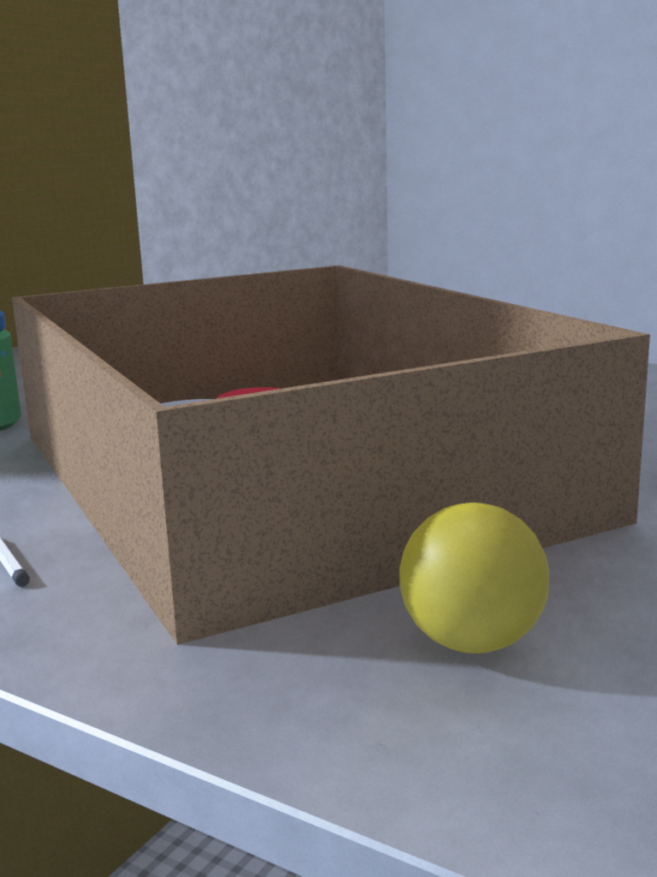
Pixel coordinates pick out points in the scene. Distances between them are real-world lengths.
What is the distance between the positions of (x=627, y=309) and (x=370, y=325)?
3729 millimetres

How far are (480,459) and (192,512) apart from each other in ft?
0.548

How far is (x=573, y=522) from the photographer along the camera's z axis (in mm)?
573

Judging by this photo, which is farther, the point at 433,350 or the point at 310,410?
the point at 433,350

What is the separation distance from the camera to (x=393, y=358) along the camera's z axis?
82.7 cm

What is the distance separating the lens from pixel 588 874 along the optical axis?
12.55 inches

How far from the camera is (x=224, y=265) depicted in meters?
4.678

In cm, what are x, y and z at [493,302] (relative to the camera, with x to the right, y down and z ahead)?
(11.8, -9.7, 68.5)

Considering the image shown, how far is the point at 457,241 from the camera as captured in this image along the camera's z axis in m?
4.981

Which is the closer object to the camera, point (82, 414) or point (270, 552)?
point (270, 552)

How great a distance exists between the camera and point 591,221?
435.1 cm

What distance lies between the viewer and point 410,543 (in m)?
0.449

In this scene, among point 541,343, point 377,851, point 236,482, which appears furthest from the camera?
point 541,343

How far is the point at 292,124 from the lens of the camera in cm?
476.8

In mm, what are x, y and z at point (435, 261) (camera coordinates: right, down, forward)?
(572, -949, 5129)

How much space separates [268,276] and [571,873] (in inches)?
25.07

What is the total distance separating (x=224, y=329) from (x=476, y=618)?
0.501 meters
